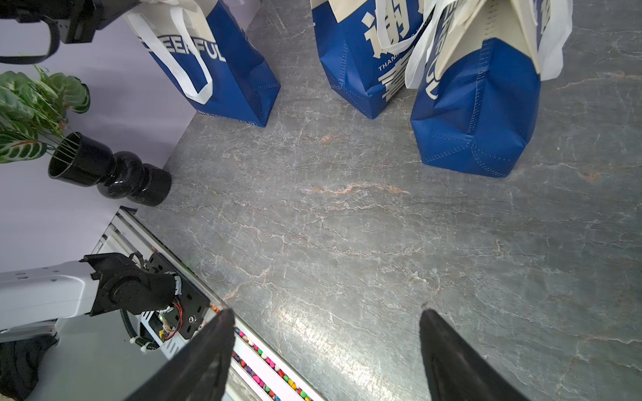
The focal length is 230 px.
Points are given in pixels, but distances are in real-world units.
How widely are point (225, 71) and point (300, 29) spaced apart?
290 mm

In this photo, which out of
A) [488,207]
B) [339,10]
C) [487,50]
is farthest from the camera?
[488,207]

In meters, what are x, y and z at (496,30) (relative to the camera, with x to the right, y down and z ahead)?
(0.149, -0.134, 0.190)

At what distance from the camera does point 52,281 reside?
29.8cm

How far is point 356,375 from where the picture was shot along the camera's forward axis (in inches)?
12.80

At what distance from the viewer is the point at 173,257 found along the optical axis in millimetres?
515

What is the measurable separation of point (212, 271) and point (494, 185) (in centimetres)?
50.1

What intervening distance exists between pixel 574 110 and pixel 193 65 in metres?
0.602

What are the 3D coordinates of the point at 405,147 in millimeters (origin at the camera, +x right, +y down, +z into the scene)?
(144, -84, 391)

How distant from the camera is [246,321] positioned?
408mm

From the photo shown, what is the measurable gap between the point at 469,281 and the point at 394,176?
0.571 ft

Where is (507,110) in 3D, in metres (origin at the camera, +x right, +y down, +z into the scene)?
(0.192, -0.087, 0.233)

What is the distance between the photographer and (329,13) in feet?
0.989

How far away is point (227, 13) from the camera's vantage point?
0.400m

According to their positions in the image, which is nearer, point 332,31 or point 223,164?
point 332,31

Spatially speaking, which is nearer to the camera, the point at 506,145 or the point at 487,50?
the point at 487,50

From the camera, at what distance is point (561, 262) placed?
279 mm

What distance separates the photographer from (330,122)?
46.2 centimetres

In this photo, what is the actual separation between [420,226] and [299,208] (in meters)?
0.207

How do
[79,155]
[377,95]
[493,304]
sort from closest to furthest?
[493,304], [377,95], [79,155]

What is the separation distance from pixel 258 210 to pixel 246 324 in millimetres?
189

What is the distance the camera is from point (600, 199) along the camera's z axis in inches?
11.06

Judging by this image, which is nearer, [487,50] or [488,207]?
[487,50]
